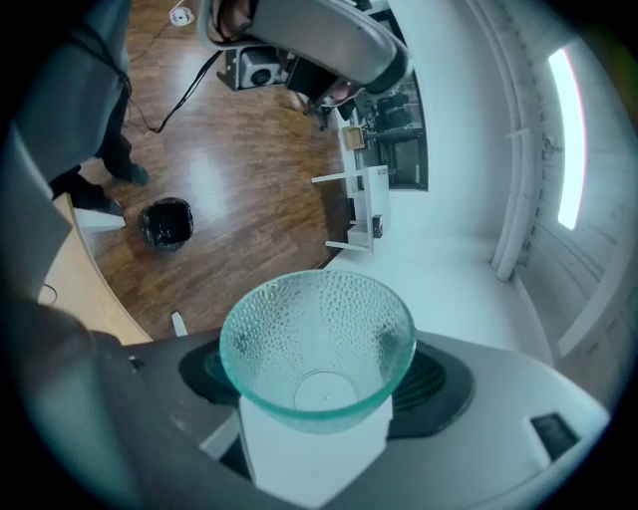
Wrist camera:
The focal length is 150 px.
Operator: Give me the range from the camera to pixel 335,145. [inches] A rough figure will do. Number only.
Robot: 79
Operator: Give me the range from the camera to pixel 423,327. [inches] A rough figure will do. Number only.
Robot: 38
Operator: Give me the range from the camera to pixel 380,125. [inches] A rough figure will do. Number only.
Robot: 74
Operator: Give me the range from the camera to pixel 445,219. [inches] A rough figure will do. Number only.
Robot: 68
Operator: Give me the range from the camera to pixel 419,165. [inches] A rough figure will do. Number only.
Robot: 72
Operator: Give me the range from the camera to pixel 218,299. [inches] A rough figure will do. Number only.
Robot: 40
